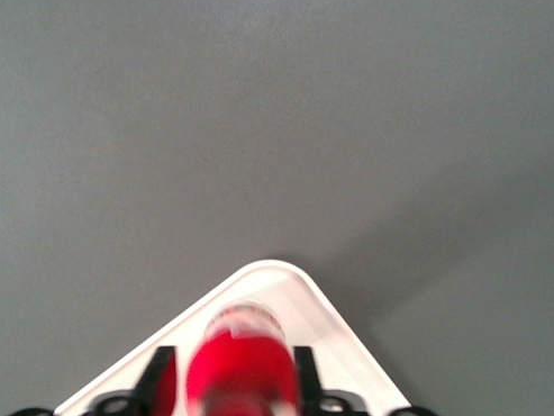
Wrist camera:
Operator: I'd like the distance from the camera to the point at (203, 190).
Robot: about 27.6 cm
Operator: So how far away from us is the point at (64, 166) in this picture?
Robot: about 26.9 cm
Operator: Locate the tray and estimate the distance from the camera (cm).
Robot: (341, 337), 28.6 cm
